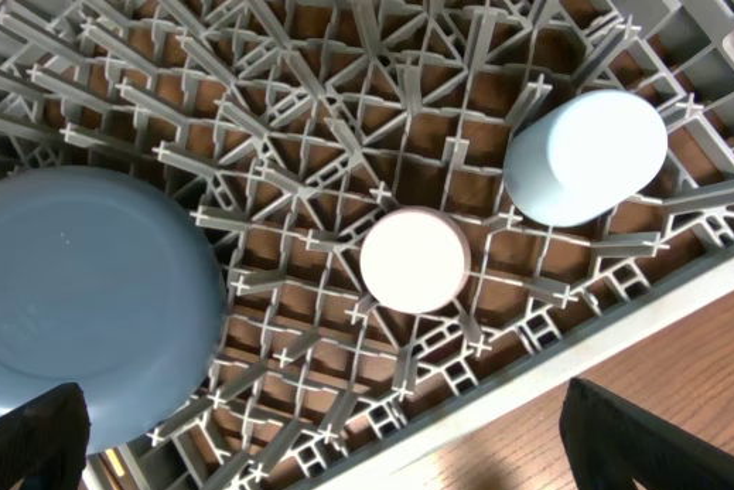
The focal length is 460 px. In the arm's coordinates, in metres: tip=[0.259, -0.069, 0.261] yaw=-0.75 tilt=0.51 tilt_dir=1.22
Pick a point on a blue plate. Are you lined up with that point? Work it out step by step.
Blue plate: at (64, 289)
Where the gripper would land: (402, 309)
Offset right in the image ~ -0.202 m
Offset up in the image ~ 0.016 m
Image right, in the arm's axes = (cos(yaw), sin(yaw)) = (cos(-0.75), sin(-0.75)) = (0.732, -0.682)
Image up, in the arm's axes = (-sin(yaw), cos(yaw)) = (0.682, 0.732)
Move = offset right * image right + offset up * image up = -0.202 * (0.732, -0.682) + 0.016 * (0.682, 0.732) = (-0.137, 0.149) m
New position = tip + move = (0.259, -0.069) + (-0.137, 0.149) = (0.122, 0.080) m
Distance to move = sqrt((-0.137)**2 + 0.149**2) = 0.202 m
Lined up (within 0.02 m)? 0.202 >= 0.02, so no
